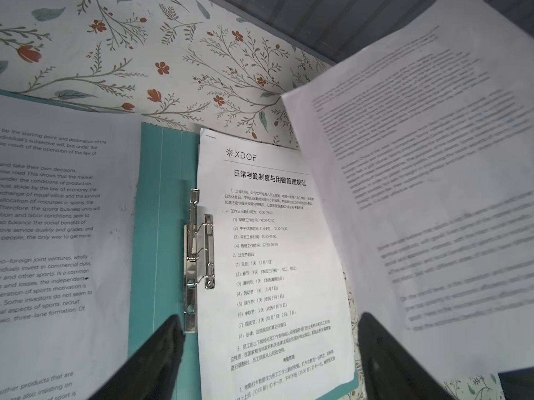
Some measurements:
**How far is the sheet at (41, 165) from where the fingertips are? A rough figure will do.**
9 inches

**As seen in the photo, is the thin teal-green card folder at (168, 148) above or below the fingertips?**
above

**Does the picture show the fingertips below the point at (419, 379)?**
no

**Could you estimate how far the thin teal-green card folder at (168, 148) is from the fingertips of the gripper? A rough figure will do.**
9 inches

